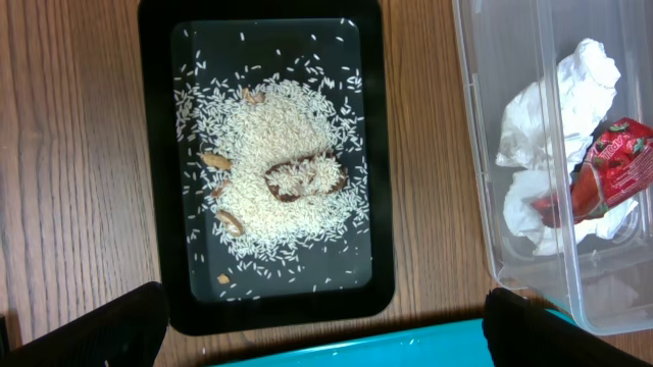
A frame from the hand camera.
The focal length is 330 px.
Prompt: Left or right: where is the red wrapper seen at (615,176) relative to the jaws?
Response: Right.

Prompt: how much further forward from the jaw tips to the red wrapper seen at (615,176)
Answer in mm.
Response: 204 mm.

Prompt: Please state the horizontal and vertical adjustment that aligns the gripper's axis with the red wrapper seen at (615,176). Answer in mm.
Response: 265 mm right; 54 mm down.

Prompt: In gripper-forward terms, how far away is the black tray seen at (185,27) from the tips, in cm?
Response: 24.3 cm.

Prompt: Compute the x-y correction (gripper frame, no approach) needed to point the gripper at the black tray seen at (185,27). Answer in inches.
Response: 4.8 in left; 2.8 in up.

